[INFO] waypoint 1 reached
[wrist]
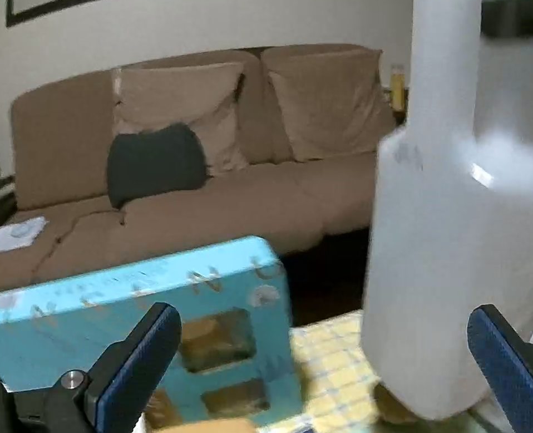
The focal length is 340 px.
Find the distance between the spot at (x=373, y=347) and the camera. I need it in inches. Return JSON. {"estimate_in": 6.3}
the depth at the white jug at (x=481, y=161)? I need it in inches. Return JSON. {"estimate_in": 3.8}
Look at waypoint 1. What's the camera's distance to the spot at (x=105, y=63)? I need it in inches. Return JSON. {"estimate_in": 52.8}
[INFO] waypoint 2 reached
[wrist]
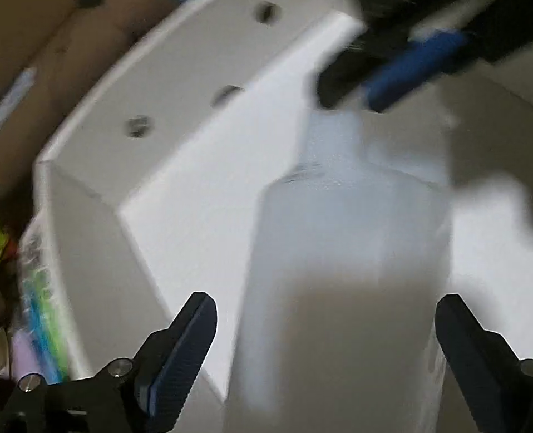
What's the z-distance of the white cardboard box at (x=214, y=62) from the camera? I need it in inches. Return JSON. {"estimate_in": 10.5}
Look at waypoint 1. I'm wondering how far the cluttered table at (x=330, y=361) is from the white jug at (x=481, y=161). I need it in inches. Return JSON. {"estimate_in": 15.6}
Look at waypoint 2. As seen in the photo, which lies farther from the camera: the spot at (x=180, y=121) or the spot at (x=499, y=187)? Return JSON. {"estimate": "spot at (x=180, y=121)"}
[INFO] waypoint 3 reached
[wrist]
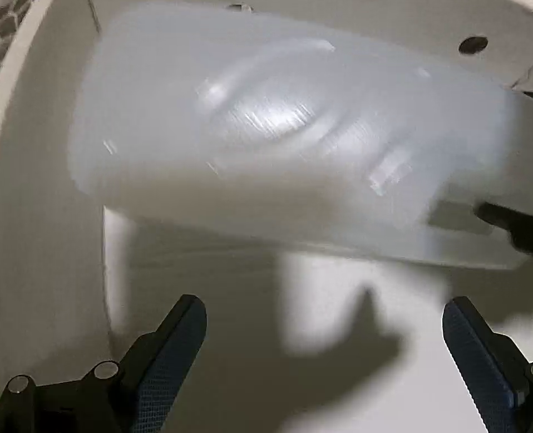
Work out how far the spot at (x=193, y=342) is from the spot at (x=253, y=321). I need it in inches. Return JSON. {"estimate_in": 2.7}
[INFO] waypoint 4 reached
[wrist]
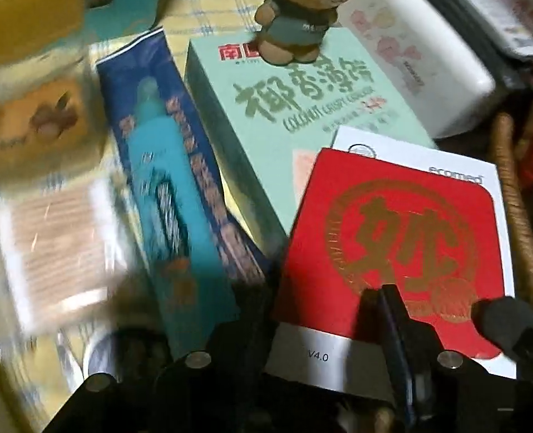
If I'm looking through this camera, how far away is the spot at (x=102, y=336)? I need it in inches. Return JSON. {"estimate_in": 5.6}
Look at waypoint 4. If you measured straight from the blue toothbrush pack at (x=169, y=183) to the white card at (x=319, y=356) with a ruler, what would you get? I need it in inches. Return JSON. {"estimate_in": 4.1}
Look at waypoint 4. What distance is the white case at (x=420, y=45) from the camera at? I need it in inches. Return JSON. {"estimate_in": 9.0}
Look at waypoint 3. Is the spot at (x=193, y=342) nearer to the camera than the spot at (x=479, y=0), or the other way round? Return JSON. {"estimate": "spot at (x=193, y=342)"}
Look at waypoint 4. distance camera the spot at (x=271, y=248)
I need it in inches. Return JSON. {"estimate_in": 6.9}
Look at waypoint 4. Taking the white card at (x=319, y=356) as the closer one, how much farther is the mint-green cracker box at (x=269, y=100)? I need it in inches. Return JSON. {"estimate_in": 2.8}
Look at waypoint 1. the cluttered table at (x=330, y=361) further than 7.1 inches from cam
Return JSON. {"estimate": true}
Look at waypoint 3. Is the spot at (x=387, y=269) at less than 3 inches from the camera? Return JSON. {"estimate": false}
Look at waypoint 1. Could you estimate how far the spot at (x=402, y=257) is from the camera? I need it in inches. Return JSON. {"estimate_in": 5.1}
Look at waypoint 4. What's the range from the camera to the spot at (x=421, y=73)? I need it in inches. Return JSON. {"estimate_in": 9.4}
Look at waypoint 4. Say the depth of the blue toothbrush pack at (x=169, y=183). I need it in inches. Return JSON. {"estimate_in": 6.5}
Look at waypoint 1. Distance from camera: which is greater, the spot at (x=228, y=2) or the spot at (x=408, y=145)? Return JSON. {"estimate": "spot at (x=228, y=2)"}
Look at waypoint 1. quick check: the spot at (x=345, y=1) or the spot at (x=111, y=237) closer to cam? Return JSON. {"estimate": "spot at (x=111, y=237)"}
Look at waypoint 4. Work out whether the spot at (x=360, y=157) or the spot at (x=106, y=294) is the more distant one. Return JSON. {"estimate": "spot at (x=360, y=157)"}
